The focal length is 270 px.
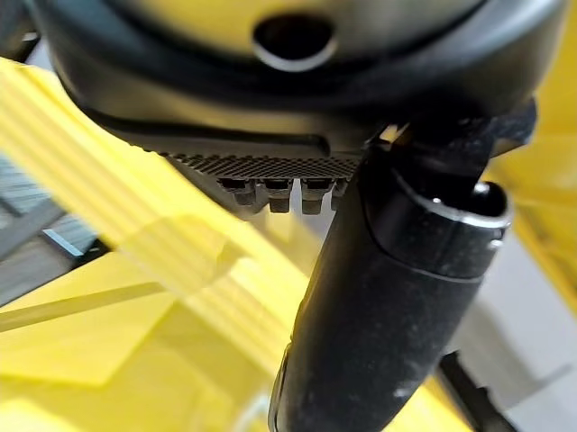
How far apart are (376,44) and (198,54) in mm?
29

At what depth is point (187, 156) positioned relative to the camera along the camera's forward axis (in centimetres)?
6.7

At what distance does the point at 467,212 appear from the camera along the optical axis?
5.8 centimetres

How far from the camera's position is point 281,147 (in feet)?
0.204

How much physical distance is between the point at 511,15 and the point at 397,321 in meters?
0.063

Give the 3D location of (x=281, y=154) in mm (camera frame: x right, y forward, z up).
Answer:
(-5, 65, 17)

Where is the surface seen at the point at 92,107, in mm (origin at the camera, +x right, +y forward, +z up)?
(-41, 53, 23)

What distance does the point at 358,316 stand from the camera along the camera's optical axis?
0.071 m

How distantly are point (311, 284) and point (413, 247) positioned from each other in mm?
36

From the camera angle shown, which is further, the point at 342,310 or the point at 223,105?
the point at 342,310

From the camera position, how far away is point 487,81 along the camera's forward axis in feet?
0.156

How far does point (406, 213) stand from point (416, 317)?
0.089ft

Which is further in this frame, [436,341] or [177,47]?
[436,341]

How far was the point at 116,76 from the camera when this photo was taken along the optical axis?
1.80 inches

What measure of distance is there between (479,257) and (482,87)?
35 millimetres

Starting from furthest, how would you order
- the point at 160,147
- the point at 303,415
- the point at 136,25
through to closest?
the point at 303,415
the point at 160,147
the point at 136,25

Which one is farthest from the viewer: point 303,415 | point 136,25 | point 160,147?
point 303,415

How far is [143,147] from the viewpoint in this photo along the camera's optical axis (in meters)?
0.061

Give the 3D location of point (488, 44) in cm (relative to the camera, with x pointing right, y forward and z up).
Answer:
(2.9, 4.2, 2.9)

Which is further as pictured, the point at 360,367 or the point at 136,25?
the point at 360,367

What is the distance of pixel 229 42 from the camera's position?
43mm

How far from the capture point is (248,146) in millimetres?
62
